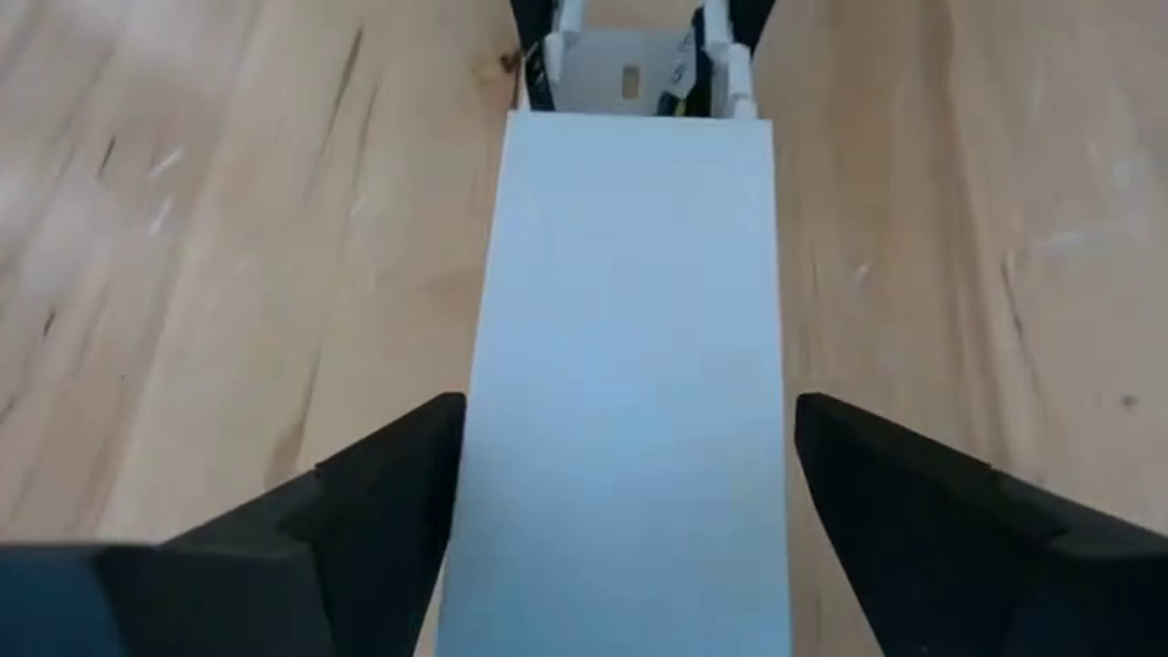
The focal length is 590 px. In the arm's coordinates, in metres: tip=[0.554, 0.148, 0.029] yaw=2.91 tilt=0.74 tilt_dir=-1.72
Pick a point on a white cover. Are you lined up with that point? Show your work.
White cover: pixel (630, 329)
Spot straight below the gripper: (639, 429)
Error right in the picture: about -0.002 m
Error up in the picture: about 0.013 m
Picture right, in the arm's axes = (cos(yaw), sin(yaw)) = (cos(2.91), sin(2.91)) = (-0.973, 0.230)
Picture up, in the arm's axes = (-sin(yaw), cos(yaw)) = (-0.230, -0.973)
Move = error right * picture right + error up * picture up = -0.002 * (-0.973, 0.230) + 0.013 * (-0.230, -0.973) = (-0.001, -0.013) m
Goal = tip + move = (0.554, 0.148) + (-0.001, -0.013) = (0.553, 0.135) m
Distance to move = sqrt((-0.001)^2 + (-0.013)^2) = 0.013 m
Lined up (within 0.02 m)? 0.013 < 0.02, so yes
